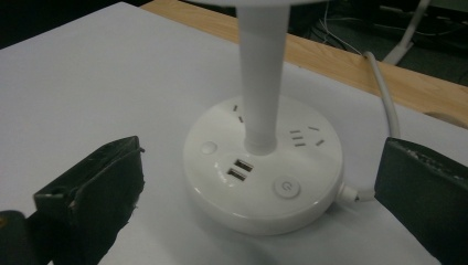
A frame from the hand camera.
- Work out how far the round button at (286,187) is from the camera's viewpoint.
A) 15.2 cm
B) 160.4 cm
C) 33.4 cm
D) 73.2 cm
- A
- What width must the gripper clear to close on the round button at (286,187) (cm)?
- 1.6 cm
